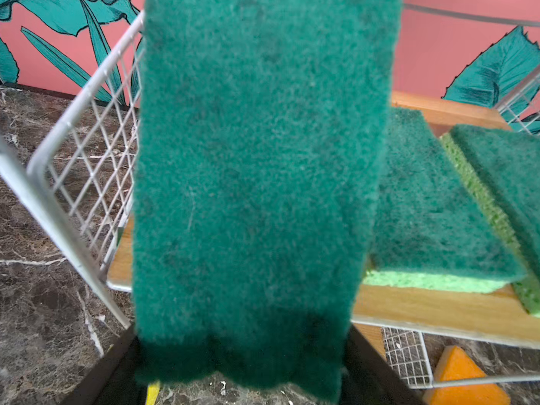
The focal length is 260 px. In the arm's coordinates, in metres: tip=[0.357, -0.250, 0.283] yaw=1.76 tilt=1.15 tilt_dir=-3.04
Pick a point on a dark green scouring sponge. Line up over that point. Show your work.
Dark green scouring sponge: at (259, 161)
Spot straight below the gripper: (192, 376)
Gap right in the picture ≈ -0.004 m
Gap up in the picture ≈ 0.025 m
Picture right, in the arm's axes = (cos(yaw), sin(yaw)) = (cos(1.76), sin(1.76)) = (-0.188, 0.982)
Picture up, in the arm's axes = (-sin(yaw), cos(yaw)) = (-0.982, -0.188)
Move = gap right × picture right + gap up × picture up = -0.004 × (-0.188, 0.982) + 0.025 × (-0.982, -0.188) = (-0.024, -0.009) m
Target = tip + move = (0.357, -0.250) + (-0.024, -0.009) = (0.333, -0.259) m
Distance to move = √((-0.024)² + (-0.009)²) = 0.026 m
Lined up before the move (within 0.02 m)? 0.026 ≥ 0.02, so no
